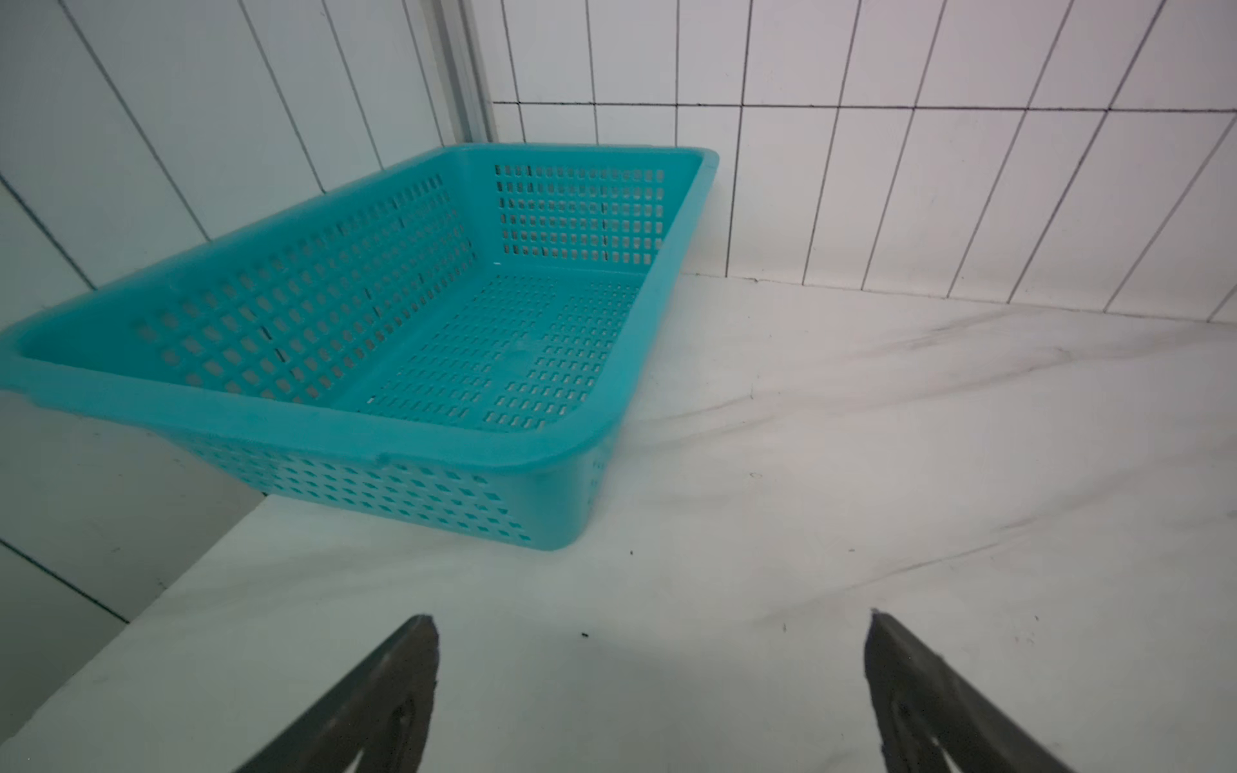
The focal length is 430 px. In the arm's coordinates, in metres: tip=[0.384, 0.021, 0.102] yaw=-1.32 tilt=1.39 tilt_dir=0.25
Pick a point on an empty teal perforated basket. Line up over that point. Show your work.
Empty teal perforated basket: pixel (402, 428)
Going straight down, the gripper lands at: (637, 762)
Offset right in the picture ≈ -0.066 m
Offset up in the picture ≈ 0.047 m
Picture right, in the arm's axes = (cos(yaw), sin(yaw)) = (cos(-1.32), sin(-1.32)) = (0.248, -0.969)
Picture up, in the arm's axes = (-sin(yaw), cos(yaw)) = (0.969, 0.248)
Move = offset right × picture right + offset up × picture up = -0.066 × (0.248, -0.969) + 0.047 × (0.969, 0.248) = (0.029, 0.076) m
New position = tip + move = (0.384, 0.021) + (0.029, 0.076) = (0.413, 0.097) m
Distance to move = √(0.029² + 0.076²) = 0.081 m
Lined up to begin with (within 0.02 m)? 0.081 ≥ 0.02, so no
